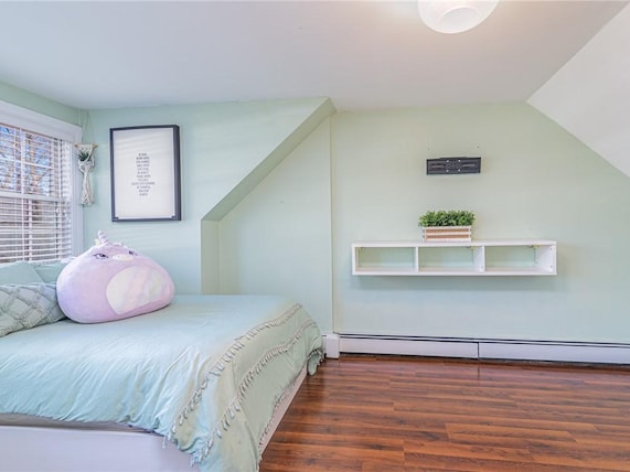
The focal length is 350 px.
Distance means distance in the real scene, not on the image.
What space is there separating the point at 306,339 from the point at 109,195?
2.07 meters

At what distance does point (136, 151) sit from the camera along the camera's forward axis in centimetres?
298

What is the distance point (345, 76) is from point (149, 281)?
1819 millimetres

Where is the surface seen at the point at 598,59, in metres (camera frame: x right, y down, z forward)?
(1.63, -1.02, 1.95)

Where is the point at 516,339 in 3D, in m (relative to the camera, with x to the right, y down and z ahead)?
(1.67, 0.85, 2.83)

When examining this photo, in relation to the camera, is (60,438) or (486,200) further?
(486,200)

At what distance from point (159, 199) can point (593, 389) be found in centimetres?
348

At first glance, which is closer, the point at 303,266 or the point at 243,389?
the point at 243,389

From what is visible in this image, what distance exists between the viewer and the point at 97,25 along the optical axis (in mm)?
1808

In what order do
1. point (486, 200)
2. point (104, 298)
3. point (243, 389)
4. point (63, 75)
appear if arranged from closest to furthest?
point (243, 389), point (104, 298), point (63, 75), point (486, 200)

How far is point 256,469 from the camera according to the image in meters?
1.35

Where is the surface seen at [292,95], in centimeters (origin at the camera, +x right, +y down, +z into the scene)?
(-16, -108, 270)

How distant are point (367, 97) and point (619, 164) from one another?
6.57ft

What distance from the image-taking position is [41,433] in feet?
4.82

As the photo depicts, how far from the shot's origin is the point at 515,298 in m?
2.83

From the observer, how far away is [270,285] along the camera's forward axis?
125 inches

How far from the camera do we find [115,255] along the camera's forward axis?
210cm

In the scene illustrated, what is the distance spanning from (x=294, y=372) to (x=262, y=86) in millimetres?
1957

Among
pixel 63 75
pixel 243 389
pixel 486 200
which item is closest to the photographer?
pixel 243 389

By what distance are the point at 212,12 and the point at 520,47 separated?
5.57ft

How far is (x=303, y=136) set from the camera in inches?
120

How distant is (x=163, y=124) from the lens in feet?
9.67

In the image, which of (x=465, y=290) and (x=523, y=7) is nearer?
(x=523, y=7)
